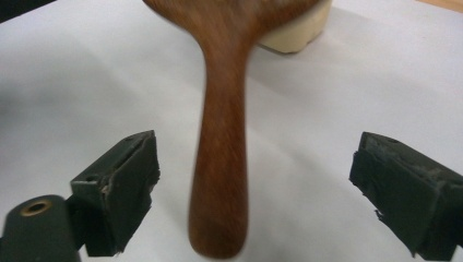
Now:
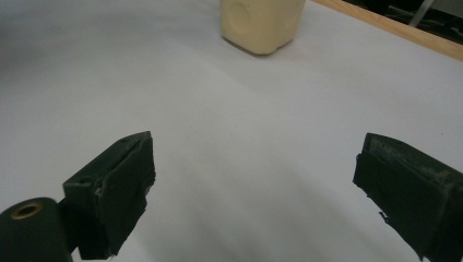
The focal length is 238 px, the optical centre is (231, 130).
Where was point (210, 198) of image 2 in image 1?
[251, 221]
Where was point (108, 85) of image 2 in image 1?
[137, 104]
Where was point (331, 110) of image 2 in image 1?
[373, 111]
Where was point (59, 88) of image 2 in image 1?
[92, 112]
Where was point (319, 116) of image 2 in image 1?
[360, 119]
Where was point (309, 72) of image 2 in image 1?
[345, 68]
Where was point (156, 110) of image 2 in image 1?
[187, 128]
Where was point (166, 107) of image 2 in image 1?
[196, 123]
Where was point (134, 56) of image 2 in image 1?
[159, 69]
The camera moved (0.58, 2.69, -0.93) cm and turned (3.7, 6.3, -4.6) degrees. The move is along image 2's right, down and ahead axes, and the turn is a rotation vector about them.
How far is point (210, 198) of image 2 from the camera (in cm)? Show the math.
Match in image 1: (251, 221)
Lens distortion: small
Corrected for the turn = (251, 221) rotated by (-3.7, -6.3, 4.6) degrees = (217, 239)
Shift in y = 239 − 198 = 41 px
Pixels from centre = 239 − 130 = 109 px
Depth = (focal length × move down − pixels from centre × move ahead) / shift = (238 × 2.69 − 109 × (-0.93)) / 41 = (640.22 − (-101.37)) / 41 = 741.59 / 41 = 18.1 cm
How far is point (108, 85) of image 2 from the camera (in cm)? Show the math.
Match in image 1: (137, 104)
Lens distortion: small
Corrected for the turn = (137, 104) rotated by (-3.7, -6.3, 4.6) degrees = (108, 110)
Shift in y = 110 − 85 = 25 px
Pixels from centre = 110 − 130 = -20 px
Depth = (focal length × move down − pixels from centre × move ahead) / shift = (238 × 2.69 − (-20) × (-0.93)) / 25 = (640.22 − 18.6) / 25 = 621.62 / 25 = 24.9 cm
